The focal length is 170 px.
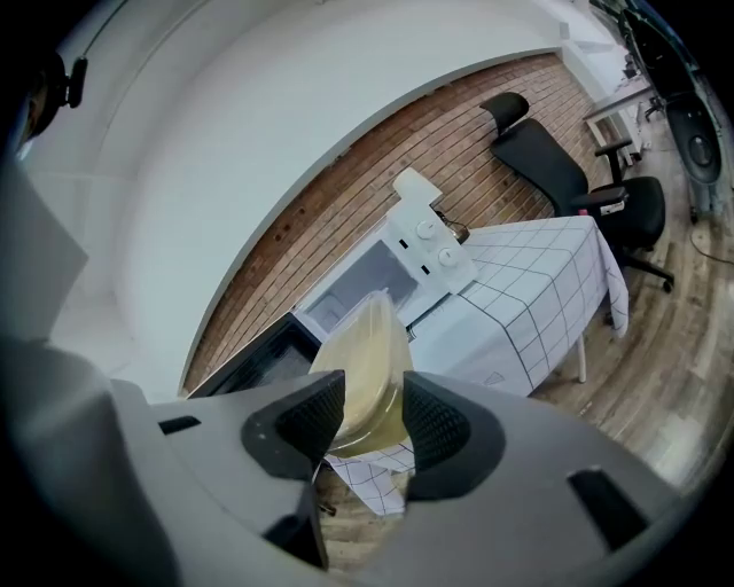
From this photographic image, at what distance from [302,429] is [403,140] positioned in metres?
1.044

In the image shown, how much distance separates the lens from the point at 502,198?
0.710 meters

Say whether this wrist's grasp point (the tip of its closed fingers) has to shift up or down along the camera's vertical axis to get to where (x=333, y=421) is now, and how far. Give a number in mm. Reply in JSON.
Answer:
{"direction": "down", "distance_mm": 31}

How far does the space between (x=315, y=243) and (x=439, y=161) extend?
0.751 metres

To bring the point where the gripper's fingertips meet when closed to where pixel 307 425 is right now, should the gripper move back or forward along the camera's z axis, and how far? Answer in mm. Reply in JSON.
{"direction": "back", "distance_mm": 36}

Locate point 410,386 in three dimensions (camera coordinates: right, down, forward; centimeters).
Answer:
(2.5, 5.9, 9.6)

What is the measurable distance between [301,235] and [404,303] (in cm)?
66.8

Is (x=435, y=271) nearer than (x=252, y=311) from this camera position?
Yes

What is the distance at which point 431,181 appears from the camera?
734mm

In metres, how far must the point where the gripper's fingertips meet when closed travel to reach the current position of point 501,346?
0.259

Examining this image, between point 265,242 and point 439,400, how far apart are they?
1047 mm

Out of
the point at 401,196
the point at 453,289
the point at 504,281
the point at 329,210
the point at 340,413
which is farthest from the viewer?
the point at 329,210

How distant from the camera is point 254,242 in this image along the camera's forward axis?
30.99 inches

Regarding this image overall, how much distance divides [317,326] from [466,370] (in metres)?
0.373

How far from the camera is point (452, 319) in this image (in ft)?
1.132

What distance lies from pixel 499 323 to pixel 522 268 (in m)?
0.139

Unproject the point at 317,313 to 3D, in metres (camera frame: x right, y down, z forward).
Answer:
(-0.162, 0.071, 0.519)

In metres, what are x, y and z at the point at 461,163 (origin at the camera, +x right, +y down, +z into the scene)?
(0.460, -0.638, 0.694)

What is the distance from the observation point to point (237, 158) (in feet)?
2.012

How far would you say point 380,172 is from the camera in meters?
0.744

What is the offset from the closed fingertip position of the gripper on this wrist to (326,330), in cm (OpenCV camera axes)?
(-12.1, 6.6, 38.9)

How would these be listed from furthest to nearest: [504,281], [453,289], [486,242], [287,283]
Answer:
[287,283], [486,242], [453,289], [504,281]

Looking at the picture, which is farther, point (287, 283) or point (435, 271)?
point (287, 283)

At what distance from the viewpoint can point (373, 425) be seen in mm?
112

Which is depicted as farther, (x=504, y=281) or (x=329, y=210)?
(x=329, y=210)

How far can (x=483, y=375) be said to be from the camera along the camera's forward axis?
0.250 m

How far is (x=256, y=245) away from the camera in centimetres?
84.8
